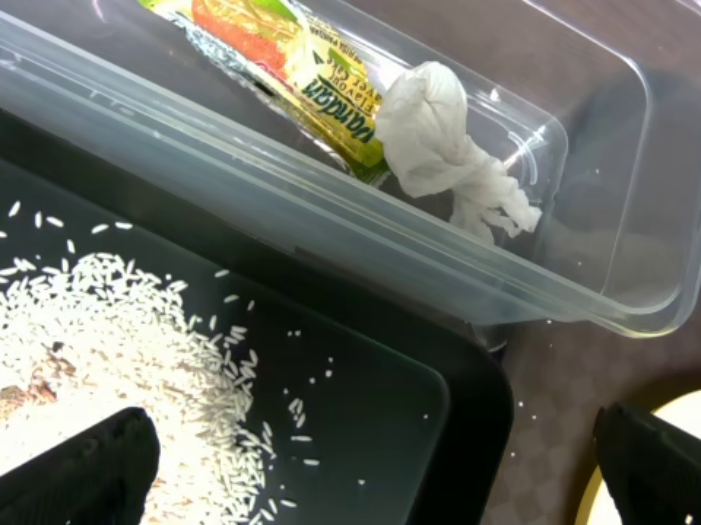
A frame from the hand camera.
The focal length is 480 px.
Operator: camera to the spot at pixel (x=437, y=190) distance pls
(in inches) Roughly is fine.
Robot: Around 8in.
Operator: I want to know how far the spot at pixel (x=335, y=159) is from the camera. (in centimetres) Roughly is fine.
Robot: Around 22cm.
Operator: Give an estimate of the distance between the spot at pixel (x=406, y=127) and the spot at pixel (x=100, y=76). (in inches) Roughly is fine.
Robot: Around 4in.
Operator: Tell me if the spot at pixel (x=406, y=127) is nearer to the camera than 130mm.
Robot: No.
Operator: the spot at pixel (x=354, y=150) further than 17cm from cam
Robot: Yes.
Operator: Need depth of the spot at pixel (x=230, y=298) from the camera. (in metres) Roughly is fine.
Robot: Around 0.21m.
